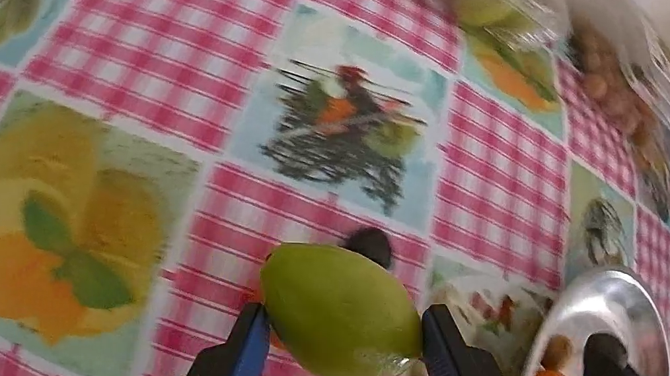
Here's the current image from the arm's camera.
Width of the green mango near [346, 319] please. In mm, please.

Around 35 millimetres across.

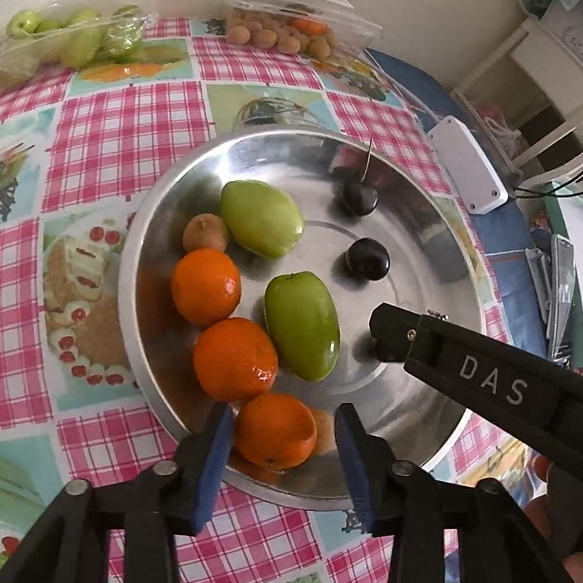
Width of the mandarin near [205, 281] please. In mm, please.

Around 33 millimetres across.

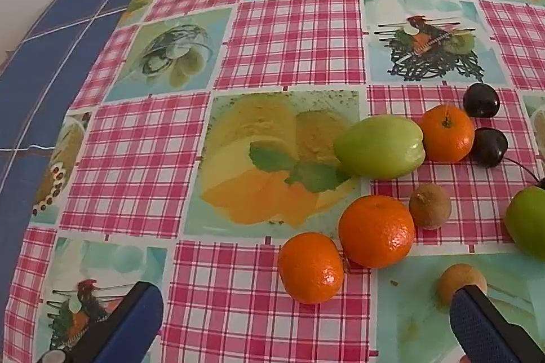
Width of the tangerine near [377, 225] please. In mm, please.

Around 38 millimetres across.

